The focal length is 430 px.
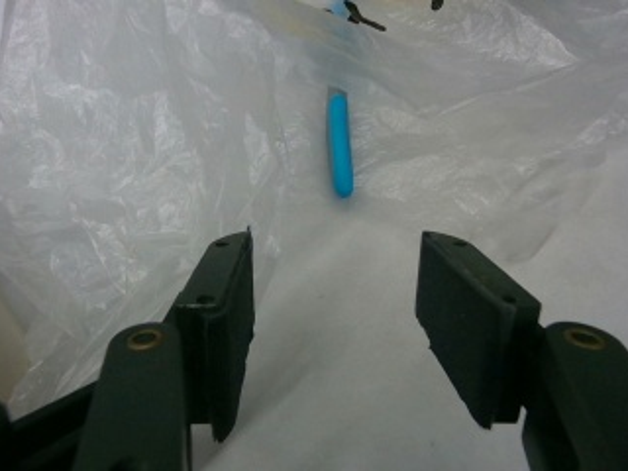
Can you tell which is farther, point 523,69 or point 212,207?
point 523,69

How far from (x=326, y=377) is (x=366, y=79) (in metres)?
0.14

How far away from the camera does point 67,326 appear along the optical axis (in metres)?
0.15

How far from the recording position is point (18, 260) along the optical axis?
0.16m

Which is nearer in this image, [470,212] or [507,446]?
[507,446]

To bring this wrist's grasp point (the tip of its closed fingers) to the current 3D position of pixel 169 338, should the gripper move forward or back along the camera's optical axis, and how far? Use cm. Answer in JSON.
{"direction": "back", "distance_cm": 4.6}

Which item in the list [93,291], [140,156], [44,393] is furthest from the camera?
[140,156]

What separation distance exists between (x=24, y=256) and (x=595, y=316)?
211mm

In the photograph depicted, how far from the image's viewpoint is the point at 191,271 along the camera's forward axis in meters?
0.16

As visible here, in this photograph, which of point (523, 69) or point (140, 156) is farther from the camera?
point (523, 69)

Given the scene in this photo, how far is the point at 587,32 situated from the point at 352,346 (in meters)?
0.20

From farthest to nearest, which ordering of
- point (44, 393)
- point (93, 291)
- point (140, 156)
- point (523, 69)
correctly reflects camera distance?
point (523, 69), point (140, 156), point (93, 291), point (44, 393)

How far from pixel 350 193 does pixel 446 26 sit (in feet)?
0.39

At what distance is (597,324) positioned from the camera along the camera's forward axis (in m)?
0.15

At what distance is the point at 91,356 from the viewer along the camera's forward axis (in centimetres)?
14.2

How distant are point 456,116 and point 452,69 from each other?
0.101 feet

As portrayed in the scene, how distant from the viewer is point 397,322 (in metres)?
0.15

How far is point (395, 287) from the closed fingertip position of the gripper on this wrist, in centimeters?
4.8

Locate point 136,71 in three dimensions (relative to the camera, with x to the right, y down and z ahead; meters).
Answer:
(-0.088, -0.081, 0.208)

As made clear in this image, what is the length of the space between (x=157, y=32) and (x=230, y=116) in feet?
0.25

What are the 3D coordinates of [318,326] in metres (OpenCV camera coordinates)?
(0.002, 0.032, 0.148)

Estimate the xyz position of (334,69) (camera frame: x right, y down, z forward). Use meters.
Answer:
(0.010, -0.081, 0.209)

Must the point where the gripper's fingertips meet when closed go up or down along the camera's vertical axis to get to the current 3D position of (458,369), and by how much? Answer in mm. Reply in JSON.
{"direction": "down", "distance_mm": 19}

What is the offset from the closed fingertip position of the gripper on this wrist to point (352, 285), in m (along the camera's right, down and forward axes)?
(0.007, 0.011, 0.041)

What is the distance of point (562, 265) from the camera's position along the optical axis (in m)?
0.16

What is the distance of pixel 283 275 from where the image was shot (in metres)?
0.16

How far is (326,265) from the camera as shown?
0.16 m
